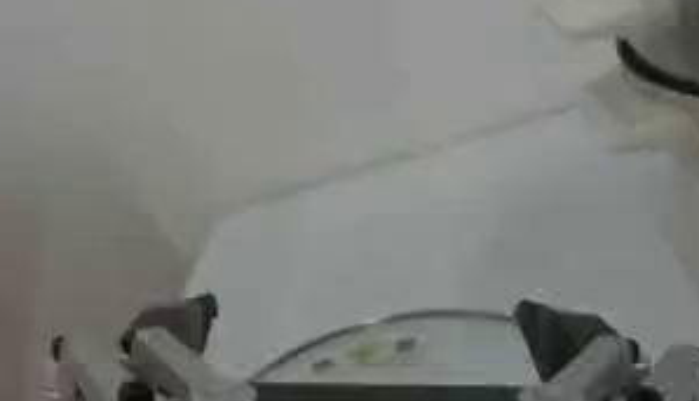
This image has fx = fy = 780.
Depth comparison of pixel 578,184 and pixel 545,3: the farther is pixel 578,184.
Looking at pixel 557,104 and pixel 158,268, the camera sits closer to pixel 557,104.
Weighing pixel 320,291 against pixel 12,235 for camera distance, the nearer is pixel 320,291.
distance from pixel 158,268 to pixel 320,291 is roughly 32 cm
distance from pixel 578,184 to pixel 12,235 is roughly 61 cm
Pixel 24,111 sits 79 cm from the camera.
